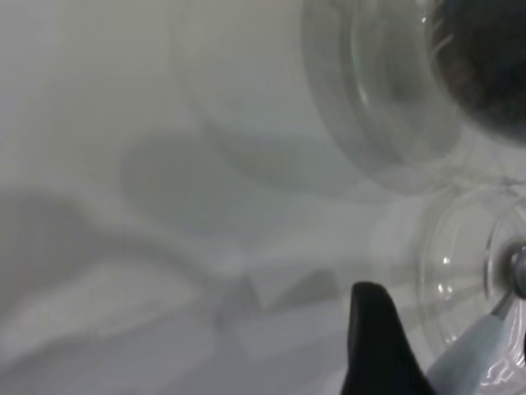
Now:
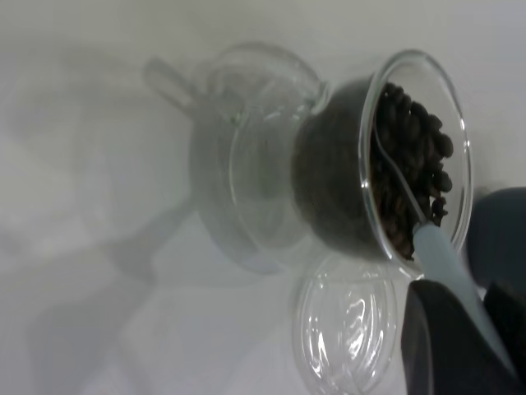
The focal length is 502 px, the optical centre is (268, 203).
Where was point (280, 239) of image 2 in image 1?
[415, 148]
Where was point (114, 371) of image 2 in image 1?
[230, 275]
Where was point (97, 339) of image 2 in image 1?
[208, 234]
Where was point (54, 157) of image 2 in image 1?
[149, 19]
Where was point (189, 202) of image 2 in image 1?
[304, 91]
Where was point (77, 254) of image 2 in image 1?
[180, 133]
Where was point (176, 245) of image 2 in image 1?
[292, 139]
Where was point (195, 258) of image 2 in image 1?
[315, 157]
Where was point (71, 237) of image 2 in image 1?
[173, 112]
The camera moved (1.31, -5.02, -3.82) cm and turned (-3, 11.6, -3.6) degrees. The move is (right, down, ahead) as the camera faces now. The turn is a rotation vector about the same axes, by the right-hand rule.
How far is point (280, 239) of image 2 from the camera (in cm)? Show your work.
In image 1: (415, 148)
Lens distortion: small
With the camera's turn undone = (415, 148) rotated by (3, -11.6, 3.6) degrees = (314, 130)
Parallax in y = 130 - 239 = -109 px
Pixels from centre = 130 - 203 = -73 px
Depth = (focal length * move down - pixels from centre * move ahead) / parallax = (502 * (-5.02) - (-73) * (-3.82)) / (-109) = (-2520.04 - 278.86) / (-109) = -2798.9 / (-109) = 25.7 cm
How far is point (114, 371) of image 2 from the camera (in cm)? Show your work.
In image 1: (230, 275)
Lens distortion: small
With the camera's turn undone = (230, 275) rotated by (3, -11.6, 3.6) degrees = (121, 245)
Parallax in y = 245 - 371 = -126 px
Pixels from centre = 245 - 203 = 42 px
Depth = (focal length * move down - pixels from centre * move ahead) / parallax = (502 * (-5.02) - 42 * (-3.82)) / (-126) = (-2520.04 - (-160.44)) / (-126) = -2359.6 / (-126) = 18.7 cm
